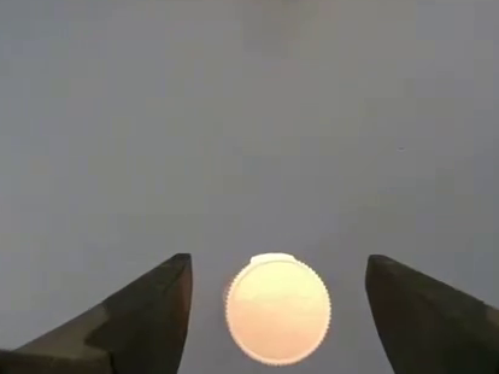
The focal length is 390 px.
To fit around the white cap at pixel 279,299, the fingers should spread 2.6cm.
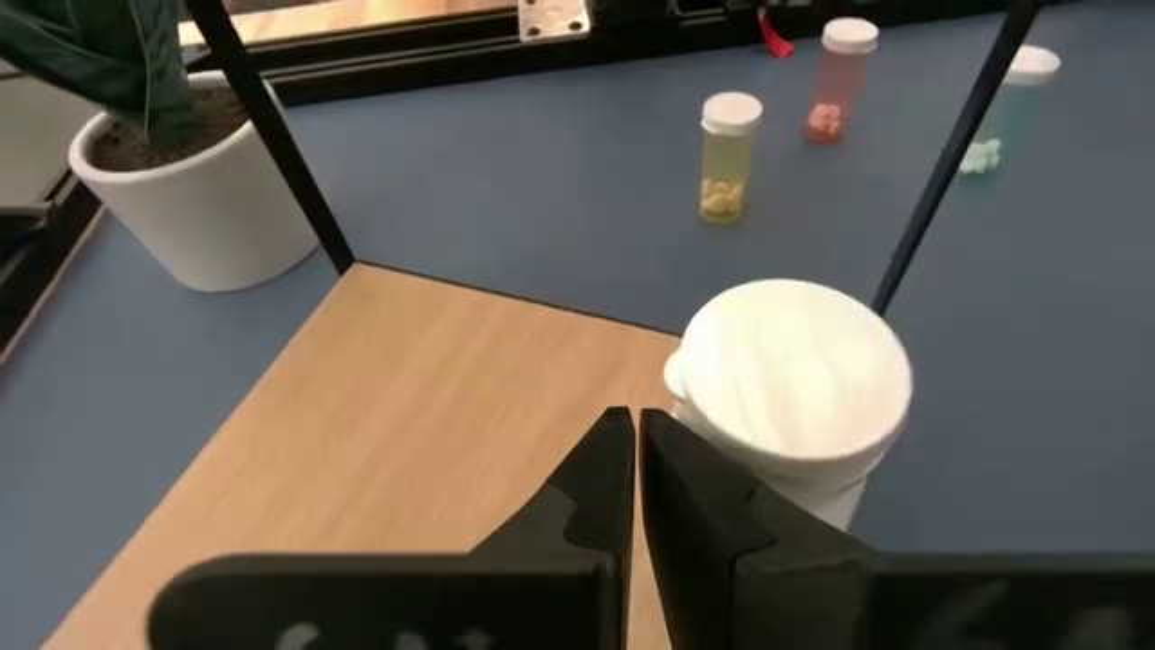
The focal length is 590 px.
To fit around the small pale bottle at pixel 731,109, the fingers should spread 2.3cm.
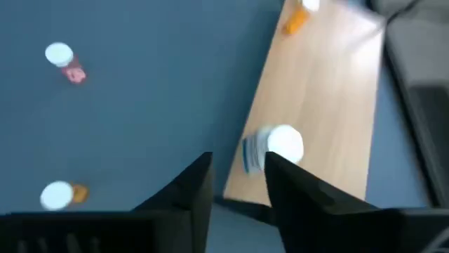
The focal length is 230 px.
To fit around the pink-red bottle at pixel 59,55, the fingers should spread 2.2cm.
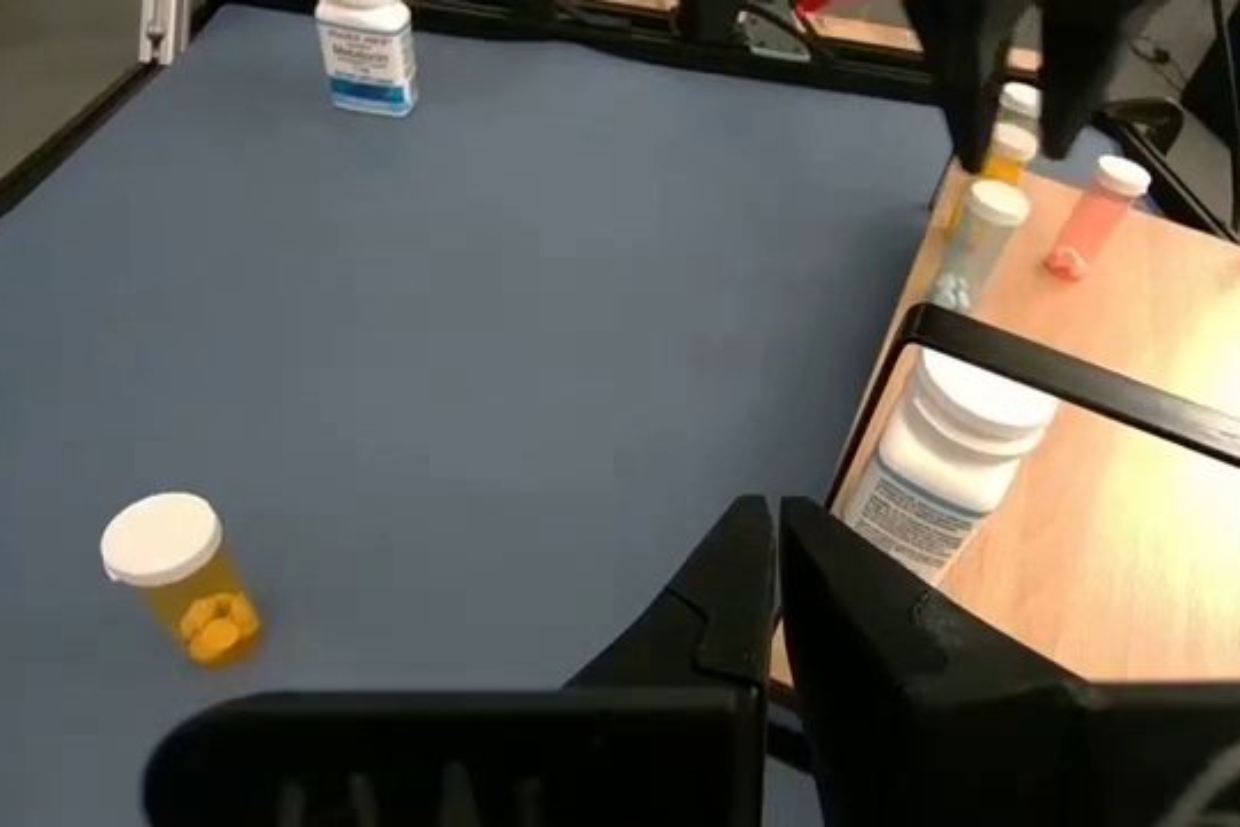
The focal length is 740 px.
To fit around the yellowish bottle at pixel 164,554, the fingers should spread 2.8cm.
